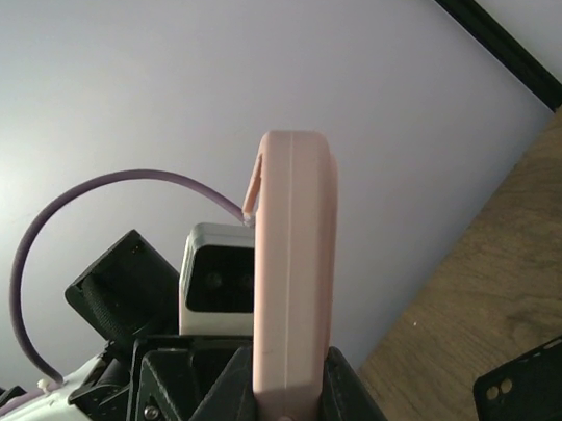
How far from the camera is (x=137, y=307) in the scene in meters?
0.269

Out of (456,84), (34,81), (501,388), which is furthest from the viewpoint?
(456,84)

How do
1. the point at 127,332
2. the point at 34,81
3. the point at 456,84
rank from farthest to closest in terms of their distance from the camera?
1. the point at 456,84
2. the point at 34,81
3. the point at 127,332

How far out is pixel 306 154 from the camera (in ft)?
0.234

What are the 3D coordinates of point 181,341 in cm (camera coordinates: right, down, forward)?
(-5.2, 6.9, 21.0)

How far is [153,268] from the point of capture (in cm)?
27.7

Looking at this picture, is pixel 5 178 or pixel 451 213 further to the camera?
pixel 451 213

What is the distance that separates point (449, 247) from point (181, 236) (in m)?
0.496

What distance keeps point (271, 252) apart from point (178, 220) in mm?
646

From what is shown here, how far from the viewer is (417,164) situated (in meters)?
0.745

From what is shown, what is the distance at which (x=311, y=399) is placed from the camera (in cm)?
7.0

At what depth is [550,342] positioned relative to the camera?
0.401 metres

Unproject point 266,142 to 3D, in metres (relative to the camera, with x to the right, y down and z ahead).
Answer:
(-0.003, -0.012, 0.073)

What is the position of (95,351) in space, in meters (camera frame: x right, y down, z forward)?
(-0.322, 0.246, 0.691)

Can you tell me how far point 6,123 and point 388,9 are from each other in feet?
2.168

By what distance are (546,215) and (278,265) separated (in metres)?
0.594

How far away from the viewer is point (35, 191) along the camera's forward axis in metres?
0.661

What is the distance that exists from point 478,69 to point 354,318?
0.512m

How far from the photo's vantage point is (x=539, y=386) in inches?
15.22

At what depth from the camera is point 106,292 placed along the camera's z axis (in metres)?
0.263

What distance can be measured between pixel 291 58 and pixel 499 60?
384mm

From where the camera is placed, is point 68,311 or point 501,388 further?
point 68,311

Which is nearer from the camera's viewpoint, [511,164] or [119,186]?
[119,186]
